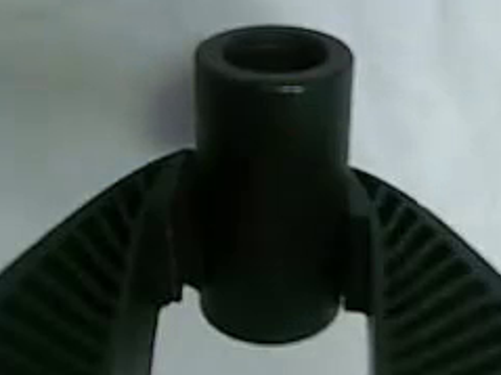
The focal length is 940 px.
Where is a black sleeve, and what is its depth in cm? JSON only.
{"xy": [273, 162], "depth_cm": 11.5}
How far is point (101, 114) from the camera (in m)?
0.139
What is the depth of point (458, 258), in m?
0.109
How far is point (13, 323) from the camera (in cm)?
9.6
